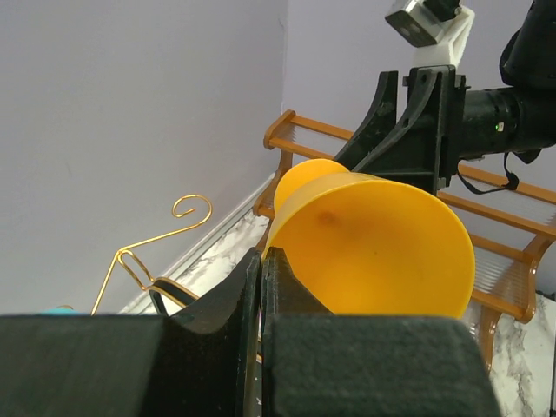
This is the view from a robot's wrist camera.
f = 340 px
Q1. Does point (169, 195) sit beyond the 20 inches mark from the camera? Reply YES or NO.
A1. YES.

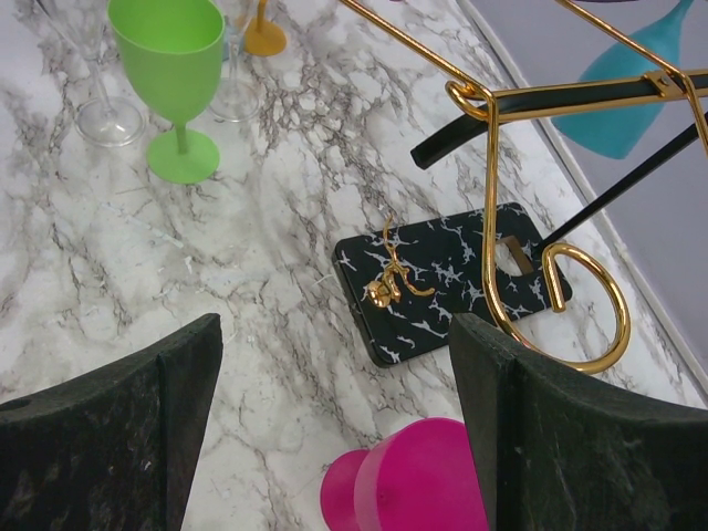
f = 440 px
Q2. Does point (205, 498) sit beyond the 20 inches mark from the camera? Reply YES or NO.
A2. NO.

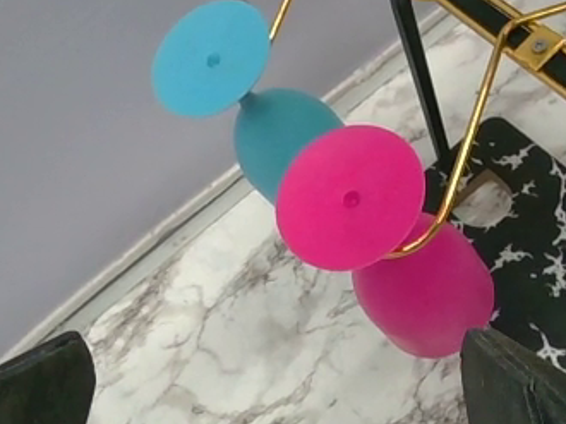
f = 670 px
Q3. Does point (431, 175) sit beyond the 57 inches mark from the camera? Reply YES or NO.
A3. NO.

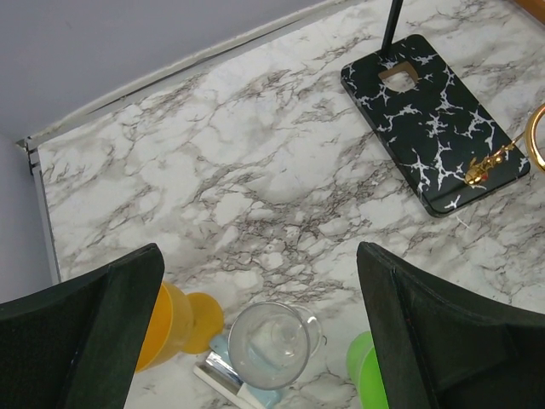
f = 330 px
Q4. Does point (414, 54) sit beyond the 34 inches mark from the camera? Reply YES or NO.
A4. NO.

